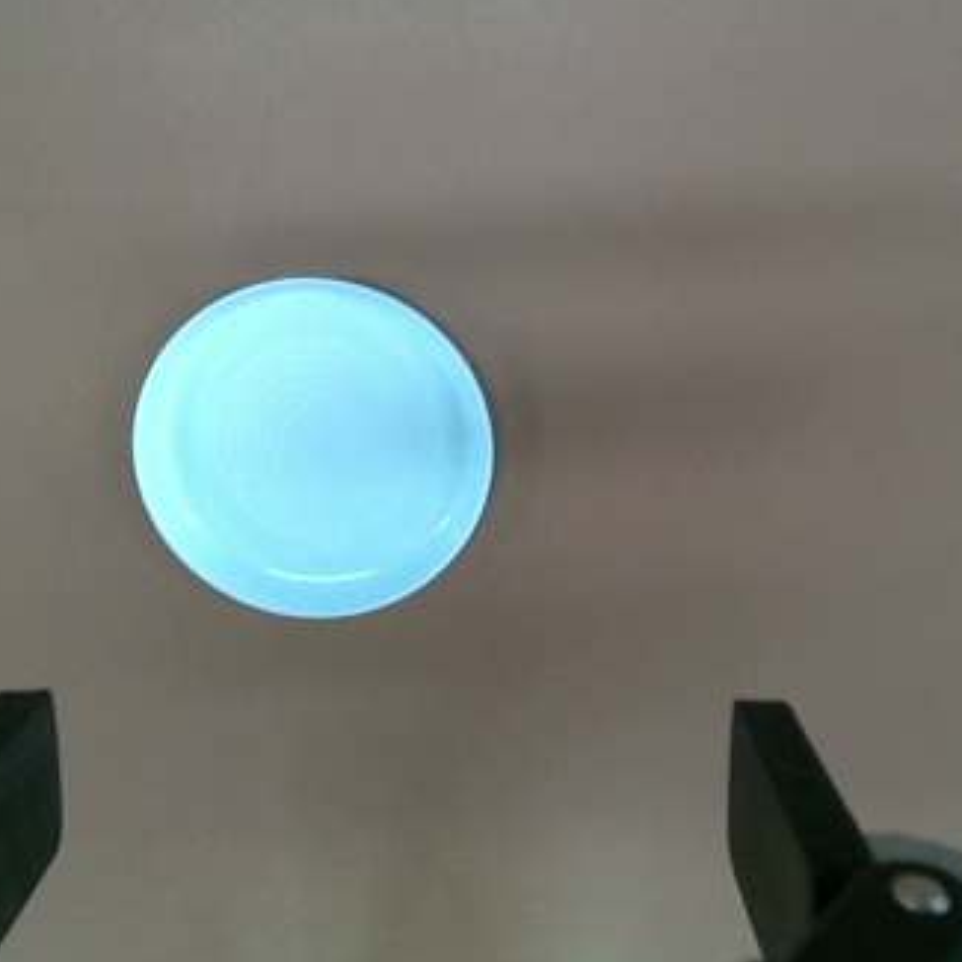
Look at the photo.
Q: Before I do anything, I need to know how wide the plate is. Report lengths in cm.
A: 18.9 cm.
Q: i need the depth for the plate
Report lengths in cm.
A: 60.7 cm.
